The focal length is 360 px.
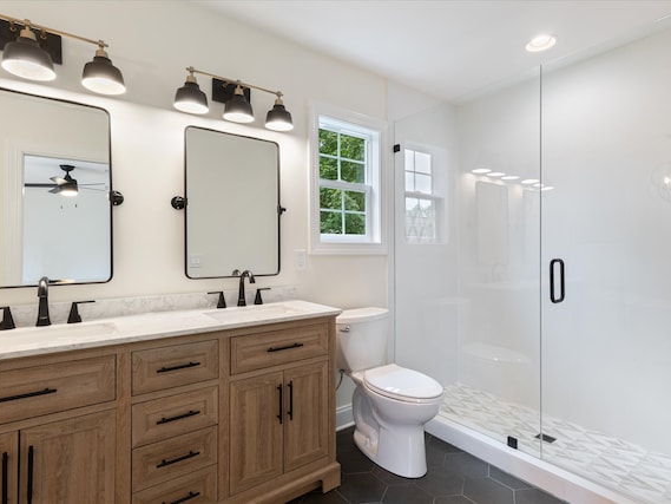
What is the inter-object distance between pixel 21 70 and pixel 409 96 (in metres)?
2.47

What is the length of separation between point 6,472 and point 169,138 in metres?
1.51

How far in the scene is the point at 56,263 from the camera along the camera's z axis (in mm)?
1648

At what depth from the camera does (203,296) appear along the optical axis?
2.01 meters

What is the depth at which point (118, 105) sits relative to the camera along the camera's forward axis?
1782 millimetres

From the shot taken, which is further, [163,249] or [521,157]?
[521,157]

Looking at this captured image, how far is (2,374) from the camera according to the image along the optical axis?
1160 millimetres

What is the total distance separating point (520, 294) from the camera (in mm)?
2735

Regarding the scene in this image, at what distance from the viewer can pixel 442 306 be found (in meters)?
3.08

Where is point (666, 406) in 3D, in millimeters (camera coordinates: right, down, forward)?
(2023, 942, 2083)

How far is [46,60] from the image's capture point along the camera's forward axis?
4.81 ft

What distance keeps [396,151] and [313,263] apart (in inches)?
46.5

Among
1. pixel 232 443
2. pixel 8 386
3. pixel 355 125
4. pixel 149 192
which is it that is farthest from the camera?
pixel 355 125

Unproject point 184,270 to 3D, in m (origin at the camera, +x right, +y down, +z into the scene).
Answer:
(-0.81, 0.10, 1.96)

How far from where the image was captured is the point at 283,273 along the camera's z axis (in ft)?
7.55

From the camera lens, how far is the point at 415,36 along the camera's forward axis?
7.26ft

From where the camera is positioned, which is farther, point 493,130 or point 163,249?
point 493,130

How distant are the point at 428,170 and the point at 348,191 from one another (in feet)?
2.73

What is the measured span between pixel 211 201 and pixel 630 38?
110 inches

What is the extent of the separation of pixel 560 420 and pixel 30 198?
11.2ft

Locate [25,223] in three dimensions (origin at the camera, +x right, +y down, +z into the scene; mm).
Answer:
(-1340, -123, 1599)

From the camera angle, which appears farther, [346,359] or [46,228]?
[346,359]

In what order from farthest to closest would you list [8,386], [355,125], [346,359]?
[355,125] → [346,359] → [8,386]
